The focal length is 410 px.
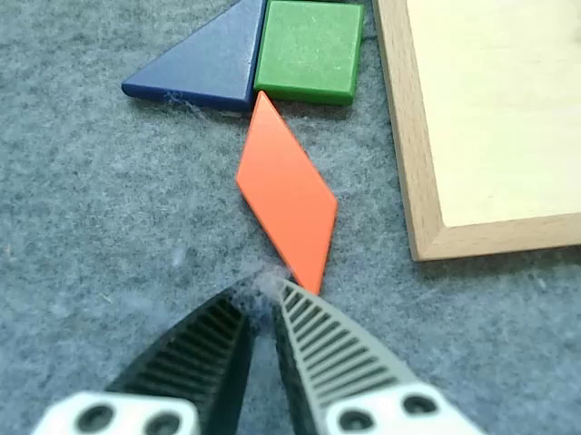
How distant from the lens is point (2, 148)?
0.15m

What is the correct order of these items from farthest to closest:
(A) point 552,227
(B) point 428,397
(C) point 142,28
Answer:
(C) point 142,28
(A) point 552,227
(B) point 428,397

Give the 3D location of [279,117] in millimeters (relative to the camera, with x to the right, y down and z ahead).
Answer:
(-4, -34, 136)

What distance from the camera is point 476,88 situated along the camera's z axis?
139 millimetres

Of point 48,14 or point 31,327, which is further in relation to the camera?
point 48,14

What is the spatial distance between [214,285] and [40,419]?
0.07 m

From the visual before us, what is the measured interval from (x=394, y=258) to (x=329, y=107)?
5.8 cm

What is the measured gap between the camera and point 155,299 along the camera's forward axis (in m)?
0.14

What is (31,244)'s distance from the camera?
0.471ft

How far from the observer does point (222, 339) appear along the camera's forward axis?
10.1cm

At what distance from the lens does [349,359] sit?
0.293ft

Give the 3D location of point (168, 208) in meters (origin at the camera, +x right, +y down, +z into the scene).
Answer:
(-0.043, -0.003, 0.143)

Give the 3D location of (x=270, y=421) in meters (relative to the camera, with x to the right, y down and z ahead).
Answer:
(-0.007, 0.064, 0.129)

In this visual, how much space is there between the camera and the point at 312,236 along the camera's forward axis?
0.425 feet

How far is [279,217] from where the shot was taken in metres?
0.13

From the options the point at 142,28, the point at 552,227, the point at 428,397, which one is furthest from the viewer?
the point at 142,28

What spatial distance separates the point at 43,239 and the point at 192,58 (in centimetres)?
8.2

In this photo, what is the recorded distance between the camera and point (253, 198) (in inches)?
5.20

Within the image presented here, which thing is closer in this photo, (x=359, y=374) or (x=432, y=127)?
(x=359, y=374)

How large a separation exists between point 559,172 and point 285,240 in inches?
3.62

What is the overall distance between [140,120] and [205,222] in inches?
1.78

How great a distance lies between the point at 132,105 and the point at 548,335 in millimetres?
161

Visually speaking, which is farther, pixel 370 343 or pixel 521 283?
pixel 521 283
